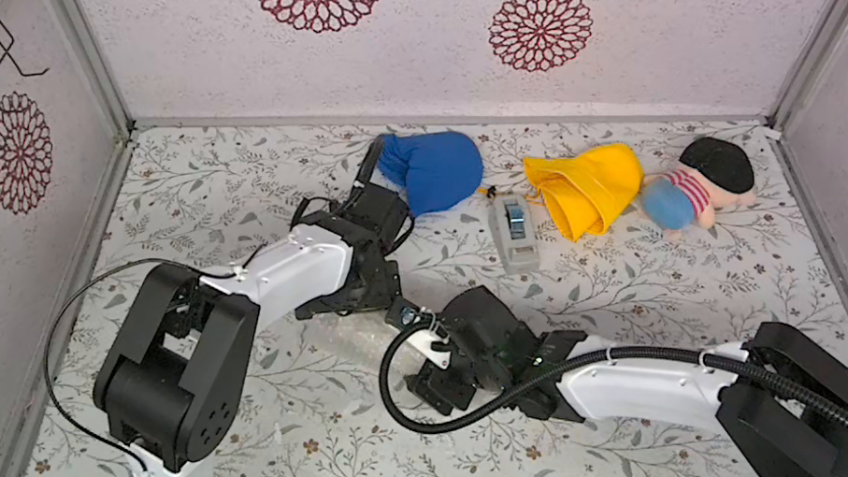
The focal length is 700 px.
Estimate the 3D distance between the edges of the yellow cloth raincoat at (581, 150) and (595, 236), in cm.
15.2
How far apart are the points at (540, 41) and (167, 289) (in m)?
0.820
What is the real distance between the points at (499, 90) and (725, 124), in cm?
40.8
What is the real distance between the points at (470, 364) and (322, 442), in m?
0.251
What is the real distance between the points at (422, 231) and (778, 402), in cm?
66.5
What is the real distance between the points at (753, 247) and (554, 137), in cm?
36.3
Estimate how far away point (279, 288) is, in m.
0.590
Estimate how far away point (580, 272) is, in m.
1.045
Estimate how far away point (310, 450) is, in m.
0.873
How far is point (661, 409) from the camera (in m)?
0.571
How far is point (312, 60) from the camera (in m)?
1.186
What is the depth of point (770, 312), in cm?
99.7
